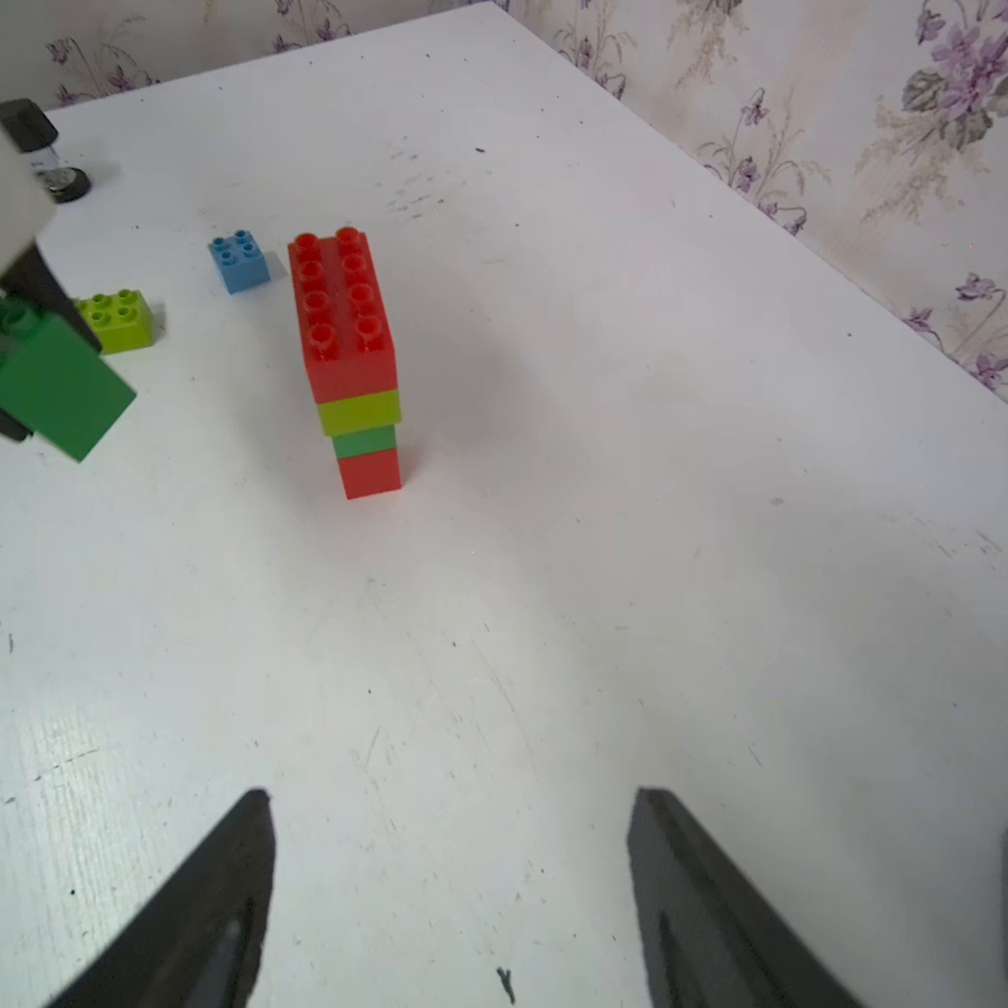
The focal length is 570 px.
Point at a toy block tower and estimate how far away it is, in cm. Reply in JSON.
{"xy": [354, 367], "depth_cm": 21.1}
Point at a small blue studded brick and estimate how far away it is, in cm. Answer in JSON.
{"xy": [240, 262], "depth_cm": 40.0}
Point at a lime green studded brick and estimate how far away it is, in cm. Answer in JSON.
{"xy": [118, 321], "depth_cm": 36.7}
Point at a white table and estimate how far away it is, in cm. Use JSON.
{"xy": [593, 569], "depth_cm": 30.9}
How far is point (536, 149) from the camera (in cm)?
51.3
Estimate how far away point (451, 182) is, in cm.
48.7
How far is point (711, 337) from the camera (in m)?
0.40
